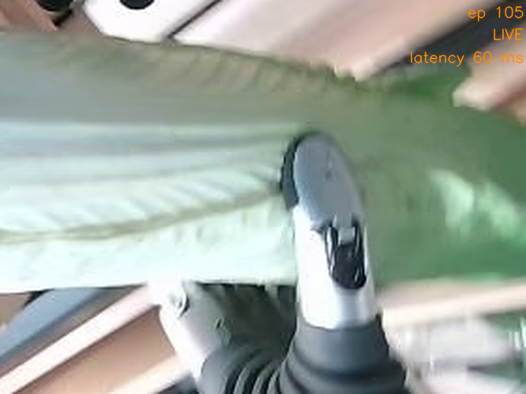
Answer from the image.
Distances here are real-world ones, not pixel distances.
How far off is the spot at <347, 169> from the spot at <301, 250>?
I'd say 25 mm.
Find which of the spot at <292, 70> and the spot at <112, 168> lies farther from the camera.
That's the spot at <292, 70>.
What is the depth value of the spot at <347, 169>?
It's 173 mm away.
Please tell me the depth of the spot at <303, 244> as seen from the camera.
Estimated at 169 mm.
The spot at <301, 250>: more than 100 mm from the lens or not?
yes
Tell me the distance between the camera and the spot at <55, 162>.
It's 135 mm away.
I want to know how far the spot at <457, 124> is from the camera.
The spot at <457, 124> sits about 225 mm away.
